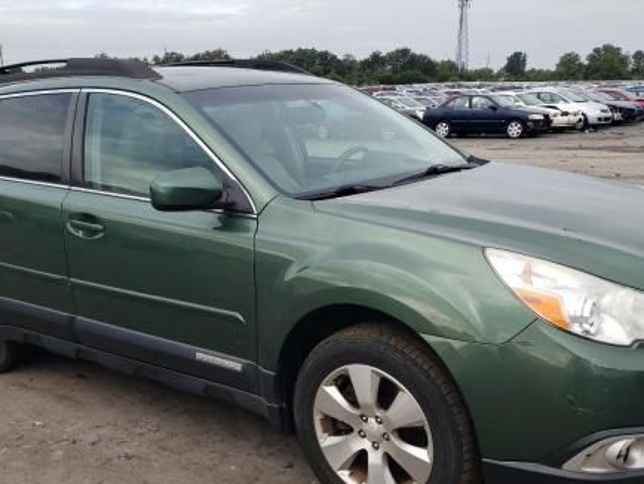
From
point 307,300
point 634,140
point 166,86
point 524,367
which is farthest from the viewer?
point 634,140

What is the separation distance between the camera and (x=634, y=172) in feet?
48.0

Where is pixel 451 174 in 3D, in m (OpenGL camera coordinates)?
(0.61, 0.32, -3.79)

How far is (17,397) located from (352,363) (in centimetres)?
240

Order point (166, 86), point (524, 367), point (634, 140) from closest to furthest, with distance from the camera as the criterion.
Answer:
point (524, 367) → point (166, 86) → point (634, 140)

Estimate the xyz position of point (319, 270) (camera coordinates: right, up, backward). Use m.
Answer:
(-0.01, -0.11, -2.95)

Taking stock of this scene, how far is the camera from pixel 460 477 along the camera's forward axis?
273cm

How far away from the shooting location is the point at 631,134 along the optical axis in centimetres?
2641

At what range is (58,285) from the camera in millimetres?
3954

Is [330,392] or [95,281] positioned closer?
[330,392]

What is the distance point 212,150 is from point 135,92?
614 mm

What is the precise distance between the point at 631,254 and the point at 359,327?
38.5 inches

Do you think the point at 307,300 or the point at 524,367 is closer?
the point at 524,367

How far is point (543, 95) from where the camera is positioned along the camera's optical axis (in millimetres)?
29075

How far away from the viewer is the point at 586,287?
2535 millimetres

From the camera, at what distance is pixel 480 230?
281 centimetres

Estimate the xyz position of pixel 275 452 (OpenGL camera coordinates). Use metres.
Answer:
(-0.22, -0.98, -3.67)

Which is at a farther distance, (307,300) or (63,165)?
(63,165)

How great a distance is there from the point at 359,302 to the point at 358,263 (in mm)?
139

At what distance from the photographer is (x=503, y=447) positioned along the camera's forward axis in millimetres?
2610

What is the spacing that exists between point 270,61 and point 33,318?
1992 millimetres

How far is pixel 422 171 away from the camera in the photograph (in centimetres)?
379

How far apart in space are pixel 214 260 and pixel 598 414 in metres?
1.60
